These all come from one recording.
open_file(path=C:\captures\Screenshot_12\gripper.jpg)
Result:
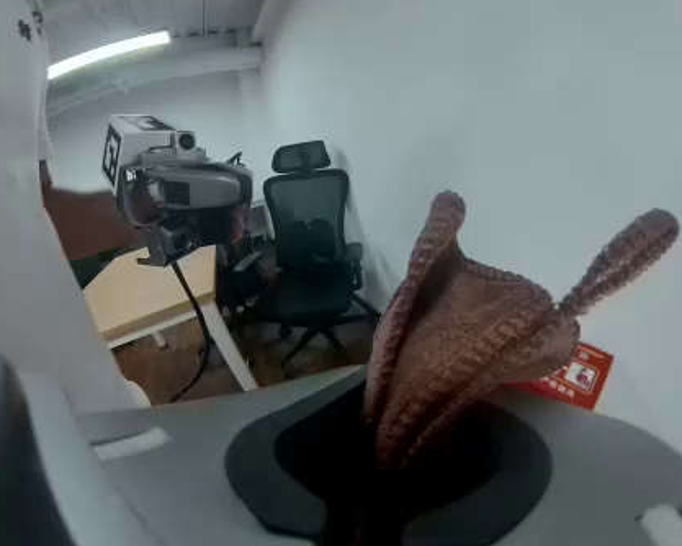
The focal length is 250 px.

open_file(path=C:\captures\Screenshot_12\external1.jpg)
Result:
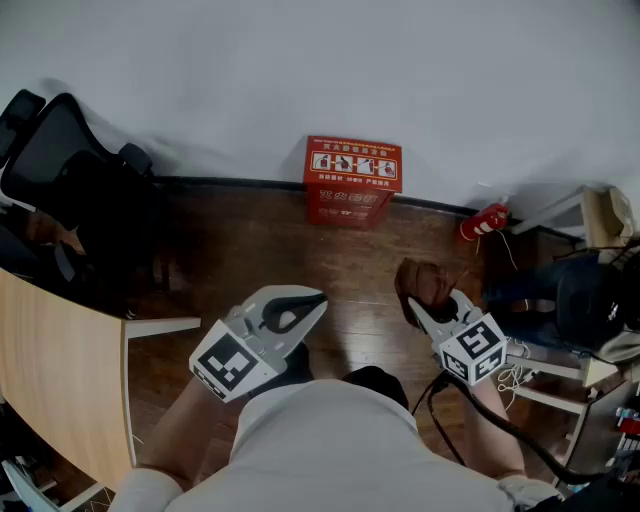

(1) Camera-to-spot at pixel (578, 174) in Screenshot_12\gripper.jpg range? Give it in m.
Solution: 0.340 metres.
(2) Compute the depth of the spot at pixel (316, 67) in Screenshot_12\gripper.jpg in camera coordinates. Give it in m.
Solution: 1.153 metres.
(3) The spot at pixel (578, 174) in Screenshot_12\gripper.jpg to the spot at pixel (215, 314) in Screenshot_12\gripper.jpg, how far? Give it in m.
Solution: 1.024 metres.
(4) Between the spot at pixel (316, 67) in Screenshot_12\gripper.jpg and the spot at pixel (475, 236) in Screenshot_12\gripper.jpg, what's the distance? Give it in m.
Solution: 1.284 metres.
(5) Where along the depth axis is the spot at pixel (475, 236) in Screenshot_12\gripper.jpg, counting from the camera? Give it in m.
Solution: 0.655 metres.
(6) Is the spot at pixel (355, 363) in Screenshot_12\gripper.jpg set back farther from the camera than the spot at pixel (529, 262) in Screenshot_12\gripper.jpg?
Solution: Yep.
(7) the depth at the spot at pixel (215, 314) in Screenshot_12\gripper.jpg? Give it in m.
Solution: 0.756 metres.
